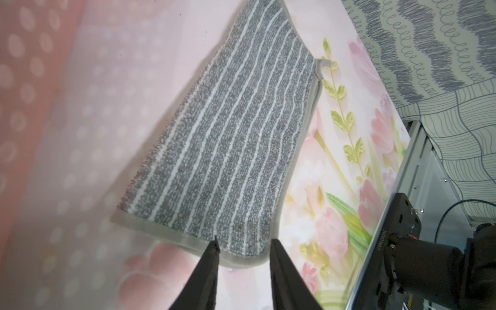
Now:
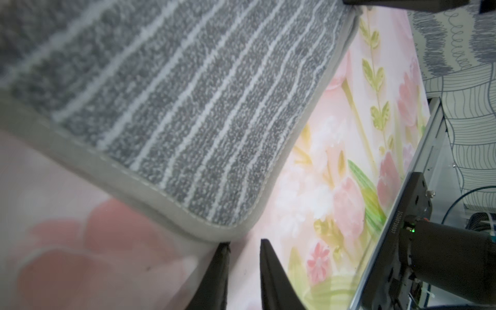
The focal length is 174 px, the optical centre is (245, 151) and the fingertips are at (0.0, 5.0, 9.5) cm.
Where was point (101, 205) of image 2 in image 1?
[158, 245]
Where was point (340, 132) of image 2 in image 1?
[316, 172]
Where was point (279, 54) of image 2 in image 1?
[266, 135]
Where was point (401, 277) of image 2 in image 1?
[389, 290]
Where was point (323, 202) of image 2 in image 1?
[306, 229]
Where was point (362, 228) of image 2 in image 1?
[346, 248]
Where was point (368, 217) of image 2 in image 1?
[352, 238]
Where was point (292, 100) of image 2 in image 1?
[279, 164]
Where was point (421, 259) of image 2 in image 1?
[402, 273]
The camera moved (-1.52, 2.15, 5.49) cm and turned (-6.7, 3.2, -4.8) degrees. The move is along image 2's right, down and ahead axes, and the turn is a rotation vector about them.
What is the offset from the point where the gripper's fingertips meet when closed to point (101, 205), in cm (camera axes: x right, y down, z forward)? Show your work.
Match in image 1: (158, 245)
Lens distortion: small
Without the rotation = (158, 245) rotated by (6.7, -3.2, 4.8) degrees = (144, 215)
Shift in x = 144 - 101 = 43 px
Pixels from centre = 144 - 245 = -101 px
Depth = (focal length × move right - pixels from centre × move ahead) / shift = (174 × (-1.52) - (-101) × 5.49) / 43 = (-264.48 - (-554.49)) / 43 = 290.01 / 43 = 6.7 cm
Right of the camera = (x - centre x) × depth / focal length = (101 - 245) × 6.7 / 174 = -5.5 cm
Down from the camera = (y - centre y) × depth / focal length = (205 - 151) × 6.7 / 174 = 2.1 cm
Offset = (right, down, depth) - fingertips = (-5.5, 2.1, 6.7) - (0.0, 5.0, 9.5) = (-5.5, -2.9, -2.8) cm
Would closing now pinch that exact spot? no
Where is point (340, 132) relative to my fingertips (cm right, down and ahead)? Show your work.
Match in image 1: (316, 172)
Lens distortion: small
Without the rotation = (316, 172) rotated by (6.7, -3.2, 4.8) degrees = (303, 157)
Shift in x = 303 - 340 = -37 px
Pixels from centre = 303 - 245 = 58 px
Depth = (focal length × move right - pixels from centre × move ahead) / shift = (174 × (-1.52) - 58 × 5.49) / (-37) = (-264.48 - 318.42) / (-37) = -582.9 / (-37) = 15.8 cm
Right of the camera = (x - centre x) × depth / focal length = (340 - 245) × 15.8 / 174 = 8.6 cm
Down from the camera = (y - centre y) × depth / focal length = (132 - 151) × 15.8 / 174 = -1.7 cm
Offset = (right, down, depth) - fingertips = (8.6, -1.7, 15.8) - (0.0, 5.0, 9.5) = (8.6, -6.7, 6.3) cm
Would closing now pinch that exact spot? no
